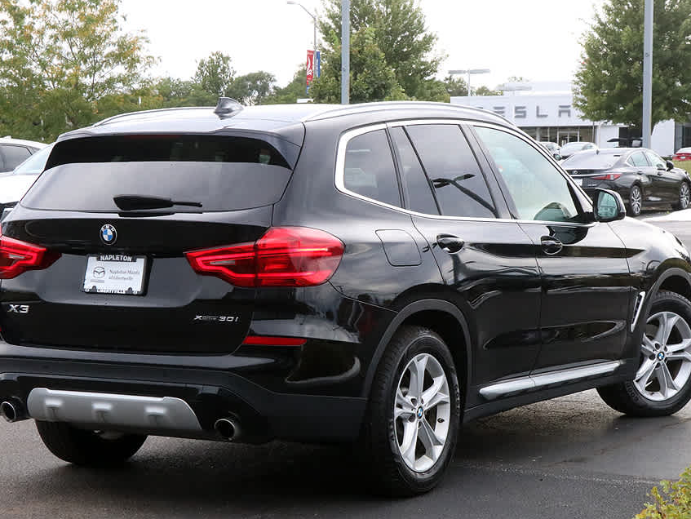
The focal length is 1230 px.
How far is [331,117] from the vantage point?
220 inches

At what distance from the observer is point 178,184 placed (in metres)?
5.24

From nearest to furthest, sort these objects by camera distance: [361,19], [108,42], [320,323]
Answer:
1. [320,323]
2. [108,42]
3. [361,19]

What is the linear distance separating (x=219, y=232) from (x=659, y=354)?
11.1 ft

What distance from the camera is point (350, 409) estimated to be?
5.10 m

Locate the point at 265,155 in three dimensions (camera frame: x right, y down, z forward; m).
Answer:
(-0.34, -0.44, 5.22)

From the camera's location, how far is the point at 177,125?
546cm

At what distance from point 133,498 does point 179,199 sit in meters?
1.41

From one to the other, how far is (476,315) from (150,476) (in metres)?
1.77

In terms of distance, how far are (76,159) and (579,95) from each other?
171 feet

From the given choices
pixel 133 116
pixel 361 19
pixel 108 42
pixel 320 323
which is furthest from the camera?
pixel 361 19

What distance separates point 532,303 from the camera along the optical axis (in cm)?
617

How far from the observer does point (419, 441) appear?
5573 mm

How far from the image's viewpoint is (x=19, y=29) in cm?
3680

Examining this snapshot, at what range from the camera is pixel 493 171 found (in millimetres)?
6317

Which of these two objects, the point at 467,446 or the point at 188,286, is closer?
the point at 188,286

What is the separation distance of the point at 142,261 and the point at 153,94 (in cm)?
3384

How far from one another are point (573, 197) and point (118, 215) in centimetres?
276

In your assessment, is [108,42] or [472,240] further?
[108,42]

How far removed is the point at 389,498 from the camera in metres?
5.45

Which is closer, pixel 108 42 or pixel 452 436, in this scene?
pixel 452 436

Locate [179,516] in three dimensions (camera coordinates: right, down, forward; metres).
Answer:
(-0.71, 1.10, 5.23)

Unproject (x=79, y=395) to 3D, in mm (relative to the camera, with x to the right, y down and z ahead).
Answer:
(-1110, 567, 5105)
